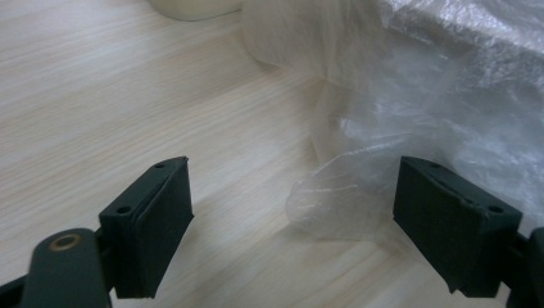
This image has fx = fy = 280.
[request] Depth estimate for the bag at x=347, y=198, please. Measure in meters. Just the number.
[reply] 0.099
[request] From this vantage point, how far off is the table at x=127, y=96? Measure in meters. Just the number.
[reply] 0.137
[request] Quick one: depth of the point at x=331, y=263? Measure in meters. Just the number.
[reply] 0.111
